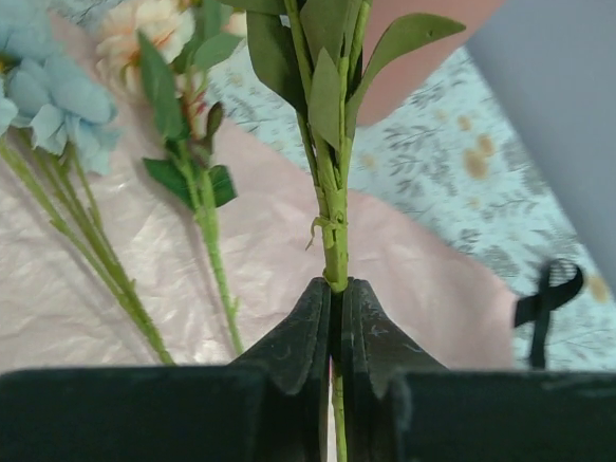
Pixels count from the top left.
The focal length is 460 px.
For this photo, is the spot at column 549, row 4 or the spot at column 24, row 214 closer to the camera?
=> the spot at column 24, row 214
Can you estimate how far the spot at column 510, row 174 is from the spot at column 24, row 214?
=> roughly 495 millimetres
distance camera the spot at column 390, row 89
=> roughly 386 millimetres
